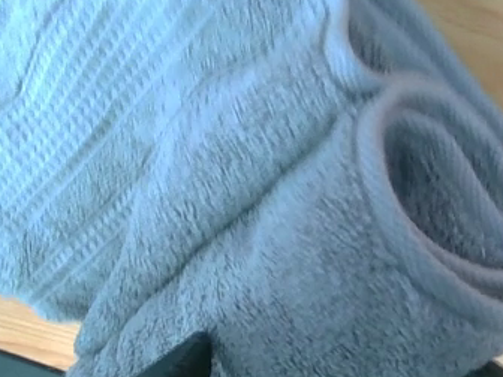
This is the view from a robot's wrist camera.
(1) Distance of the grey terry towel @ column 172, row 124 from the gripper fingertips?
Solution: 68 millimeters
